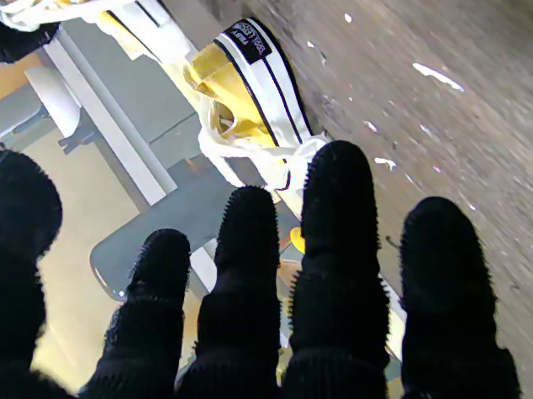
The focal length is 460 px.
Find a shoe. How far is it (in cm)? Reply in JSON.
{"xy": [254, 121], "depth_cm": 35.0}
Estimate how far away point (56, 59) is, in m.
0.712
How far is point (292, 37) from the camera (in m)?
0.303
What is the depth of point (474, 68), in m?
0.163
